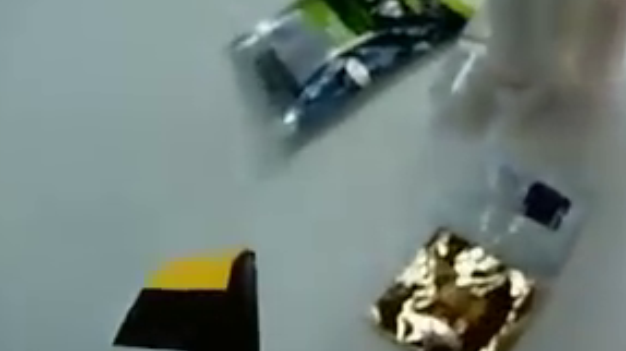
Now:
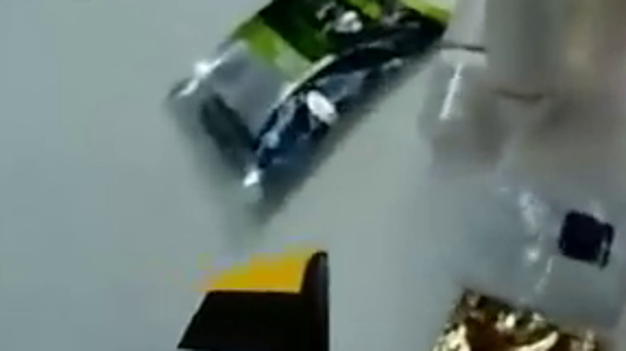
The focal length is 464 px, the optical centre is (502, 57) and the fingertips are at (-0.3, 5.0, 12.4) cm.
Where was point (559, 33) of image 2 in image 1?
[543, 40]
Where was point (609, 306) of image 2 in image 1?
[553, 261]
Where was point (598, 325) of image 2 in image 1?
[540, 275]
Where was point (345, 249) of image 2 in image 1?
[355, 183]
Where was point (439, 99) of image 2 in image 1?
[451, 78]
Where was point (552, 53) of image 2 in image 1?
[537, 54]
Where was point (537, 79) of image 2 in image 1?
[523, 73]
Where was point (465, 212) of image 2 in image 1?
[457, 170]
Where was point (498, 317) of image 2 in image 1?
[460, 254]
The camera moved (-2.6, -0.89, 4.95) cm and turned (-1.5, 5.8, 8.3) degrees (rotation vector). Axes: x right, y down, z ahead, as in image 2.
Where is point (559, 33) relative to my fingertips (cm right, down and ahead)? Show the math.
In image 1: (543, 40)
Lens distortion: small
With the camera's turn undone = (543, 40) rotated by (1.5, -5.8, -8.3) degrees = (492, 26)
Disparity in x = 492 - 559 = -67 px
Pixels from centre = 492 - 502 = -10 px
Depth = (focal length * move right - pixels from centre * move ahead) / disparity = (464 * (-2.6) - (-10) * 4.95) / (-67) = (-1206.4 - (-49.5)) / (-67) = -1156.9 / (-67) = 17.3 cm
Right of the camera = (x - centre x) * depth / focal length = (559 - 502) * 17.3 / 464 = 2.1 cm
Down from the camera = (y - centre y) * depth / focal length = (33 - 57) * 17.3 / 464 = -0.9 cm
Offset = (right, down, depth) - fingertips = (2.1, -0.9, 17.3) - (-0.3, 5.0, 12.4) = (2.4, -5.9, 4.9) cm
Is that point where the fingertips would close? no
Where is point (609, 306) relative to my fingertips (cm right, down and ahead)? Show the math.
In image 1: (553, 261)
Lens distortion: too large to triangulate
Depth: about 16.3 cm
Right of the camera: about 4.3 cm
Down from the camera: about 9.9 cm
Offset = (right, down, depth) - fingertips = (4.3, 9.9, 16.3) - (-0.3, 5.0, 12.4) = (4.6, 4.9, 3.9) cm
Is that point where the fingertips would close? no
